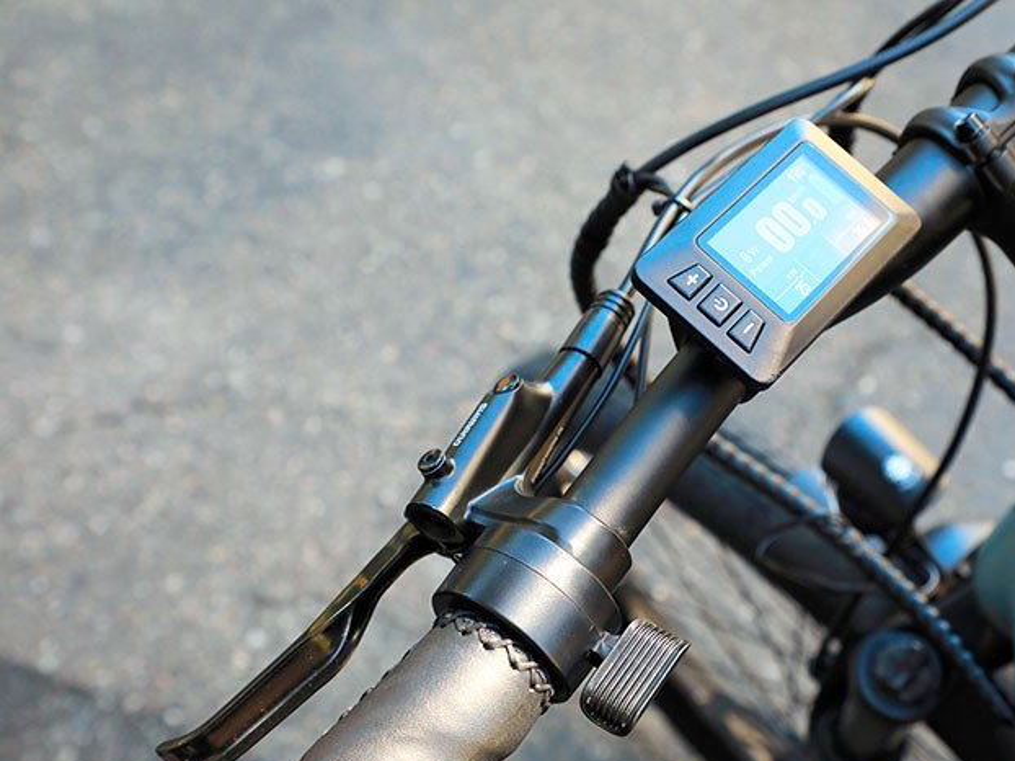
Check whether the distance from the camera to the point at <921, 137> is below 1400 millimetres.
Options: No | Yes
Yes
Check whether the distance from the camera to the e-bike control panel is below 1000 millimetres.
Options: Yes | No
Yes
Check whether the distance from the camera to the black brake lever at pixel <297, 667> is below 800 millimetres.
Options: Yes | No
Yes
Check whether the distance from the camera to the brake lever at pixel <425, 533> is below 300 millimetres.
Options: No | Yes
No
